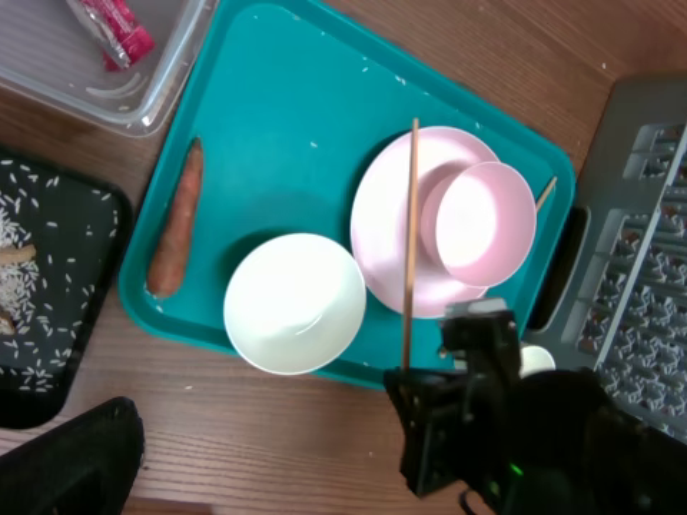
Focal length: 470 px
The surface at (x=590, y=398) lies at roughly 21 centimetres from the camera.
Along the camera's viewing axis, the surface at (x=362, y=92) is 42 centimetres out.
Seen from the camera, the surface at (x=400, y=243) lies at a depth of 45 centimetres.
